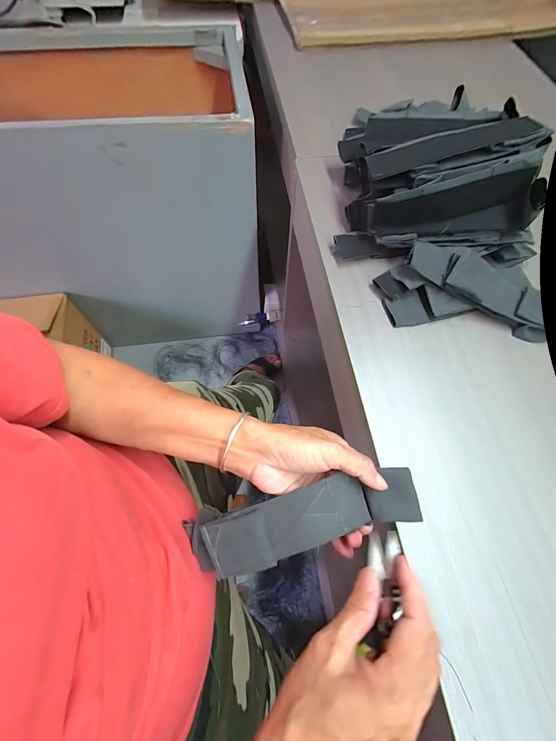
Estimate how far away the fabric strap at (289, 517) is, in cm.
26.4
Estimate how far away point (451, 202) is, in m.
0.38
